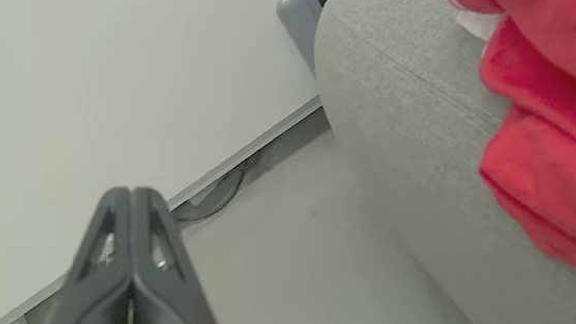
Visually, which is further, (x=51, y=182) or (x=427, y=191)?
(x=51, y=182)

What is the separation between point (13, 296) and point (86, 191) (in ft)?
0.77

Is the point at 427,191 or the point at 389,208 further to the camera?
the point at 389,208

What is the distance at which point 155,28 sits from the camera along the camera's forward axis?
0.65 metres

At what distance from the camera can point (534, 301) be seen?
268 millimetres

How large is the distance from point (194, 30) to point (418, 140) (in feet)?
1.41

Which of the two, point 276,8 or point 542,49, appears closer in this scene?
point 542,49

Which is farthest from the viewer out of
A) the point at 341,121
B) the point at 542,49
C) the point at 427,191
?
the point at 341,121

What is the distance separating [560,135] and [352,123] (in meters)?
0.21

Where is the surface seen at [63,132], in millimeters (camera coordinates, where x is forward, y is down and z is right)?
(655, -42, -305)

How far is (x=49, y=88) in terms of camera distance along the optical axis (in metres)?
0.62

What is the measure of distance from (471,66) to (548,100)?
84 mm

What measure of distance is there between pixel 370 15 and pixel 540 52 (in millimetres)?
173

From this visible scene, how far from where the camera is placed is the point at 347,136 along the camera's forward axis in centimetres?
44.8

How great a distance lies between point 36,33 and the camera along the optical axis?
580mm

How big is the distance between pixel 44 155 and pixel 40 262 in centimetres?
19.5

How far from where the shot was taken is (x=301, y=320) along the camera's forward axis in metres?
0.65

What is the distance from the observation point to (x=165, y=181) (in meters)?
0.76

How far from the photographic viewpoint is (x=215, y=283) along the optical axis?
73.5cm

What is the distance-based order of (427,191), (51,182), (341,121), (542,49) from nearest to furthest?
(542,49) → (427,191) → (341,121) → (51,182)

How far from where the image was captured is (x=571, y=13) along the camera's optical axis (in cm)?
19.0

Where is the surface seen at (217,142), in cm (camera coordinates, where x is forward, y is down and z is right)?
(76.8, -3.0, -10.6)

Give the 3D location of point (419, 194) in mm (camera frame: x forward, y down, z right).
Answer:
(348, 20, 77)
